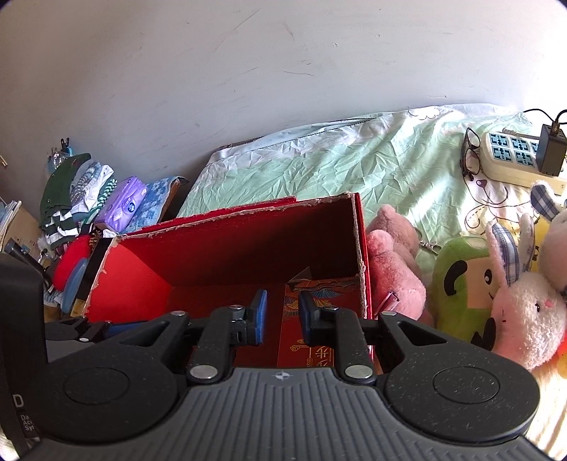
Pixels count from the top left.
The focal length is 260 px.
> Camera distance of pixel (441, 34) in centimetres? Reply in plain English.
Close to 32.6 centimetres.
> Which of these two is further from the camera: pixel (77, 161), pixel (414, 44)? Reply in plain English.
Pixel (77, 161) is the farther one.
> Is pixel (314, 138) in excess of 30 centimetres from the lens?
Yes.
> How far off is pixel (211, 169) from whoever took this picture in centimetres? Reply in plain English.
Roughly 56.6 centimetres.
